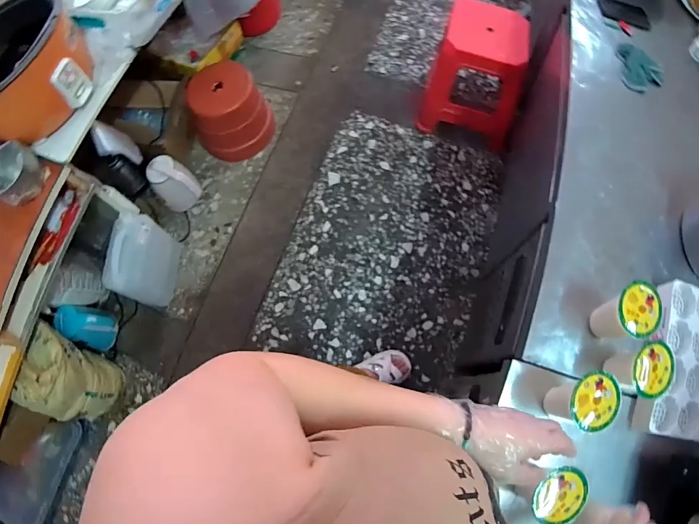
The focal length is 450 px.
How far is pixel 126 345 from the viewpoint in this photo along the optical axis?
58.07 inches

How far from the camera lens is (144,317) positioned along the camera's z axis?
1.501 metres

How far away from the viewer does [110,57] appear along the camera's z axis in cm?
88.3

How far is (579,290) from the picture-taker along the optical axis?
721 millimetres

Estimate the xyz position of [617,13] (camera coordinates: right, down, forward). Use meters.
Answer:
(0.744, -0.646, 0.900)

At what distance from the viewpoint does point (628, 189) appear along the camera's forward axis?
0.750 meters

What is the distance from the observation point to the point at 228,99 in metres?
1.431

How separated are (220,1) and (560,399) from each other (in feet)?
4.161

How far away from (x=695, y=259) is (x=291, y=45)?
5.688 feet

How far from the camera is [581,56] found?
0.838 metres

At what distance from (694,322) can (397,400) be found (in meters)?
0.661

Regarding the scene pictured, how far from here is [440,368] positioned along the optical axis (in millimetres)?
1378

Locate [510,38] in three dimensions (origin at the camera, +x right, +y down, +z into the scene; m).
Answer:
(0.565, -0.742, 1.305)

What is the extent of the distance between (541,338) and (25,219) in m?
1.091

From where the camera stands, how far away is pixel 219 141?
1.550 meters

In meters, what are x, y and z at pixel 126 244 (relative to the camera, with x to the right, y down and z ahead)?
(-0.659, -0.049, 1.207)
